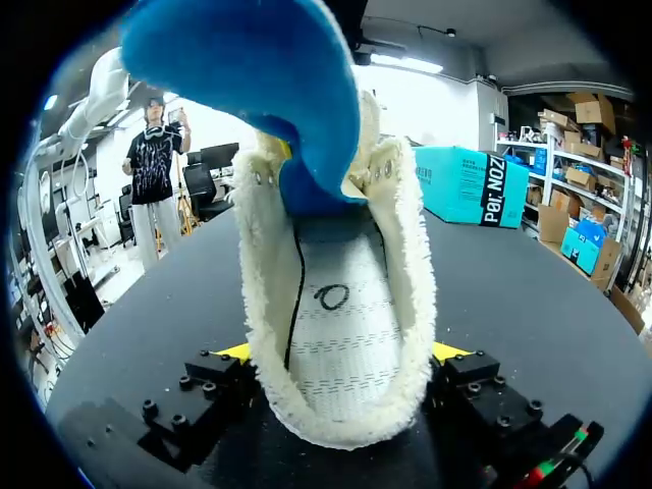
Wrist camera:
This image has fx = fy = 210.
Q1. Camera-to-surface at (x=422, y=122) range, in metres?
A1. 2.52

Q2. Which is closest to the camera between the surface at (x=209, y=113) and the surface at (x=447, y=179)?
A2. surface at (x=447, y=179)

Q3. What is the distance between the surface at (x=217, y=252) and the surface at (x=454, y=360), measured point to point, in metres?
A3. 0.28

Q4. the depth at the surface at (x=454, y=360), in metres?
A4. 0.07

Q5. what is distance of the surface at (x=228, y=120) to the camera
In metres, please.
A5. 2.27

Q6. depth of the surface at (x=217, y=252)
In metres, please.
A6. 0.25

Q7. What's the depth to the surface at (x=182, y=195), in metres?
A7. 2.06

Q8. Report the point-to-point distance between the surface at (x=209, y=113) and the surface at (x=182, y=195). In metres, please.
A8. 1.35

